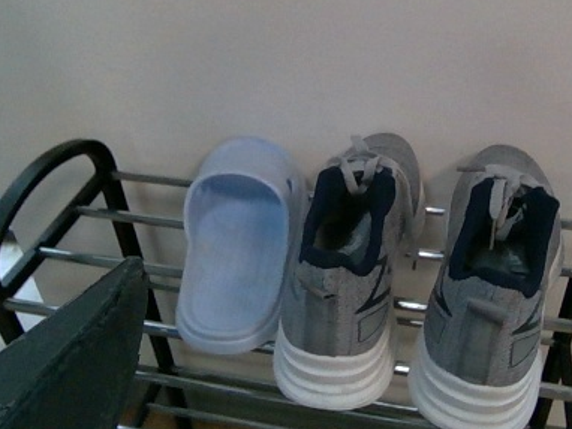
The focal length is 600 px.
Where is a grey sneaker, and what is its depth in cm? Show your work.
Position in the image: (476, 363)
Edges: (438, 280), (543, 305)
Apparent span = sqrt((543 - 438)^2 + (305 - 280)^2) = 108 px
True span: about 6.3 cm
Distance = focal length * true span / apparent span = 600 * 6.3 / 108 = 35.0 cm
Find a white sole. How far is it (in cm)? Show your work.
Position in the image: (473, 411)
Edges: (409, 380), (537, 401)
Apparent span = sqrt((537 - 409)^2 + (401 - 380)^2) = 130 px
True span: about 8.2 cm
Distance = focal length * true span / apparent span = 600 * 8.2 / 130 = 37.8 cm
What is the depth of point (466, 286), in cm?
34.7
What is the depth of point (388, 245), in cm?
39.8
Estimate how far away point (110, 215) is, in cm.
61.2
